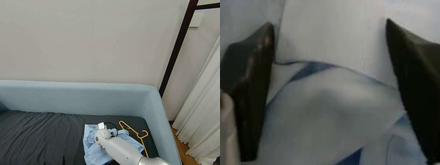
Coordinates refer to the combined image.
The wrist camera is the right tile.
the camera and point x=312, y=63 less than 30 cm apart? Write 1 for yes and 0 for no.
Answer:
1
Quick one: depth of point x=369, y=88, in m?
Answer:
approx. 0.149 m
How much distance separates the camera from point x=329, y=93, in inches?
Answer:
approx. 5.8 in
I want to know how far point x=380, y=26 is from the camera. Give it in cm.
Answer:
approx. 15.2 cm
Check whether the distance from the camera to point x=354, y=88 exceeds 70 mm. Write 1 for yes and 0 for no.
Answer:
1
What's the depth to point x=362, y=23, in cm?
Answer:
approx. 15.2 cm
